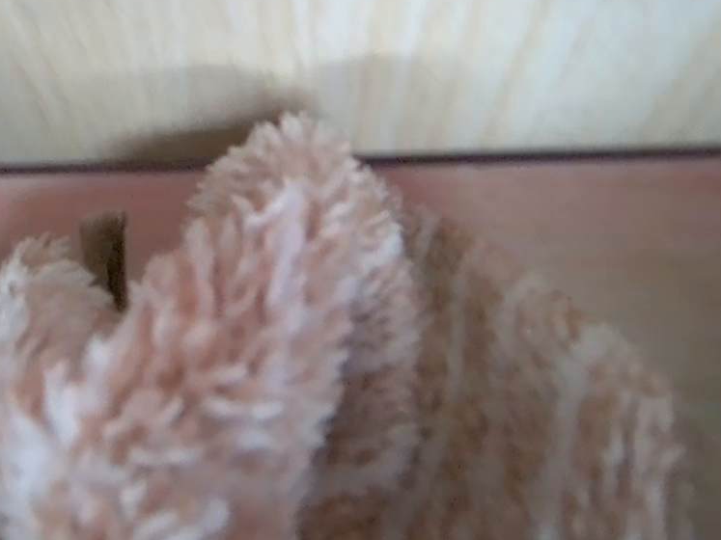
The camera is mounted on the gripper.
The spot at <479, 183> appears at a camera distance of 17.5 centimeters.
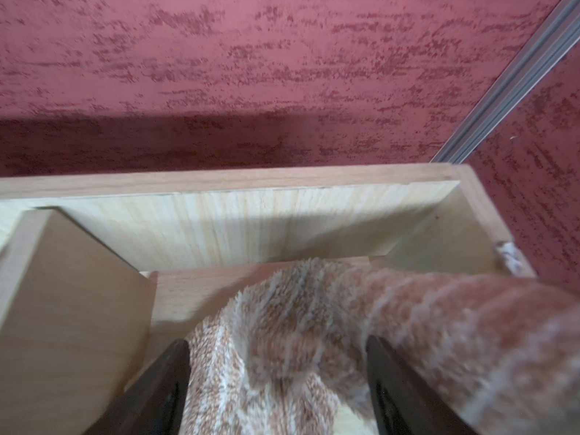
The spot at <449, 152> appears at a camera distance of 49.5 centimeters.
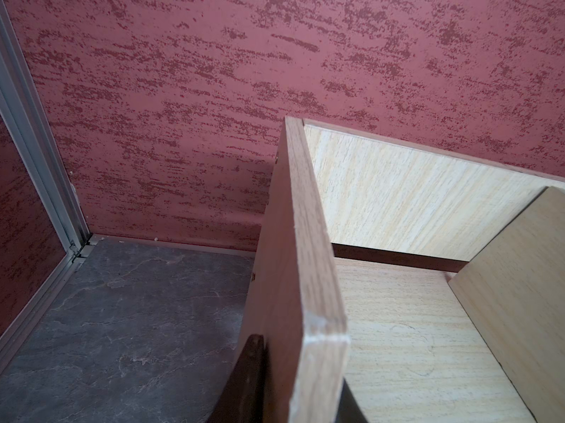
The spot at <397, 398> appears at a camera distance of 15.2 centimeters.
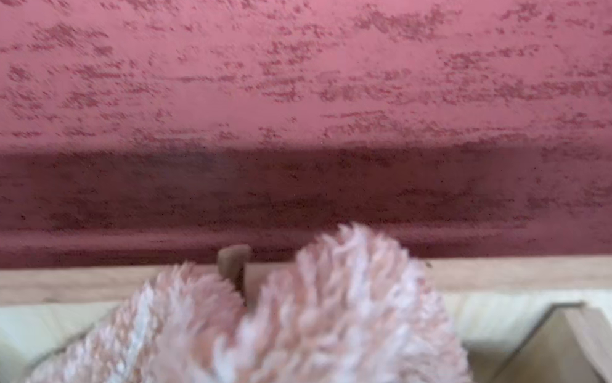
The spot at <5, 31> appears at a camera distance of 29.6 centimeters.
